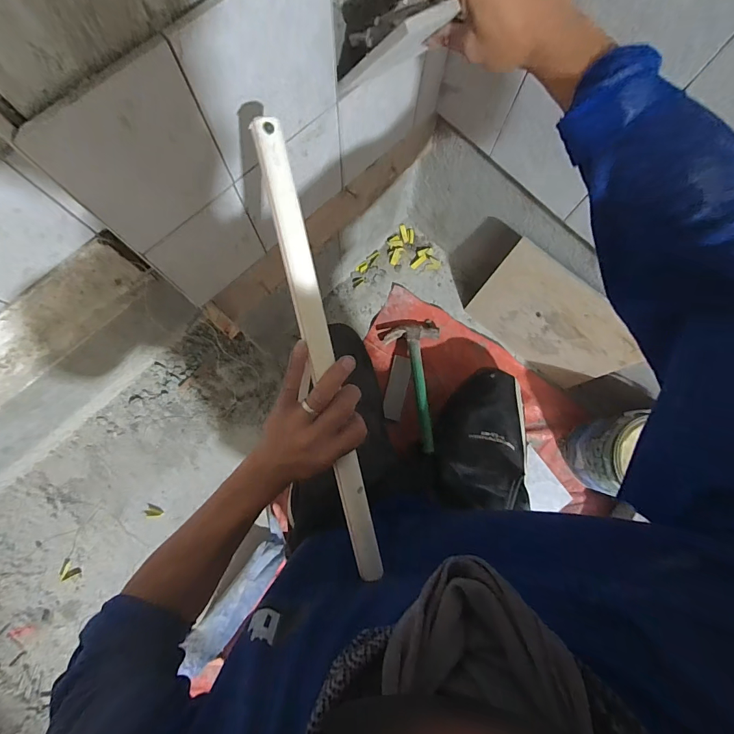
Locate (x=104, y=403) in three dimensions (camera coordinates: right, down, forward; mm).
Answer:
(-618, 85, 910)

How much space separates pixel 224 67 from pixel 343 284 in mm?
638

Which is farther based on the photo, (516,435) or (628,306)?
(516,435)

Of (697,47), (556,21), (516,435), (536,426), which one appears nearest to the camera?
(556,21)

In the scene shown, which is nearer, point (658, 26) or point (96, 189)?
point (96, 189)

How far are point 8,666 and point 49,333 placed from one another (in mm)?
705

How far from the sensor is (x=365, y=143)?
53.2 centimetres

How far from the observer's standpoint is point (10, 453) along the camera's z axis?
82.1 cm

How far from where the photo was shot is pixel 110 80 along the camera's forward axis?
0.851 feet

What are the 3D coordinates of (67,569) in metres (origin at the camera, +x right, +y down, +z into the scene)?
(-0.643, 0.436, 0.832)

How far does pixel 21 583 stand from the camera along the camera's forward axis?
0.844 meters

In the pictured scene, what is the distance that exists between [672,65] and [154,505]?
107.6 cm

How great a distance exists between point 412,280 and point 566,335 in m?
0.372

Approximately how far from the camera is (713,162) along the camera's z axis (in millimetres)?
257

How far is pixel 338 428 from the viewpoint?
35.5 cm

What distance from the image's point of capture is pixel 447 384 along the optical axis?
895mm

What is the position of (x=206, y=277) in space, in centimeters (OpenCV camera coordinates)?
(-20.8, -11.7, 50.2)

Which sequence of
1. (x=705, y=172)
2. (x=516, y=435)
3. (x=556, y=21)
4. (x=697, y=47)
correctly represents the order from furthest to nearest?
(x=516, y=435) > (x=697, y=47) > (x=556, y=21) > (x=705, y=172)

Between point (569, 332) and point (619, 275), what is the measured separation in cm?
44.0

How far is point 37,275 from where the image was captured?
54.2 centimetres

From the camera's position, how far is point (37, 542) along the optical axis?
0.849 meters

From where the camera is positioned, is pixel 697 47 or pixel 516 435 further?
pixel 516 435

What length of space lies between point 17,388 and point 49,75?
1.978ft
